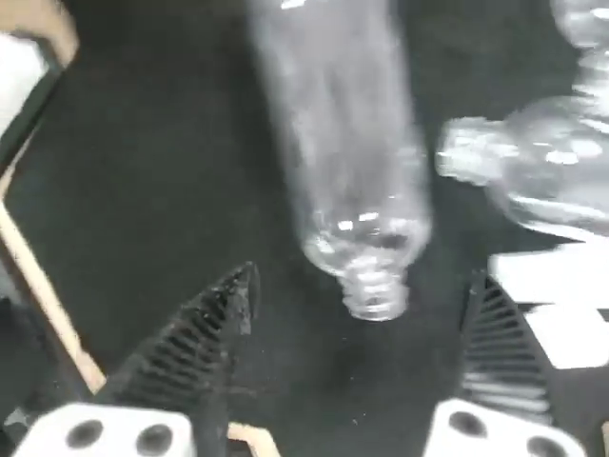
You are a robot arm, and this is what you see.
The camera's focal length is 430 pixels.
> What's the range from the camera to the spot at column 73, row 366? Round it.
The camera is 17 cm from the spot at column 73, row 366.
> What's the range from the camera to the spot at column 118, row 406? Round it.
The camera is 8 cm from the spot at column 118, row 406.
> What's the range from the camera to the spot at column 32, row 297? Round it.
The camera is 16 cm from the spot at column 32, row 297.
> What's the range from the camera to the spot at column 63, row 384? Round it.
The camera is 17 cm from the spot at column 63, row 384.
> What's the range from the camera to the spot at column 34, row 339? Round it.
The camera is 16 cm from the spot at column 34, row 339.
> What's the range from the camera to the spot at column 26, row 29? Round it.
The camera is 14 cm from the spot at column 26, row 29.
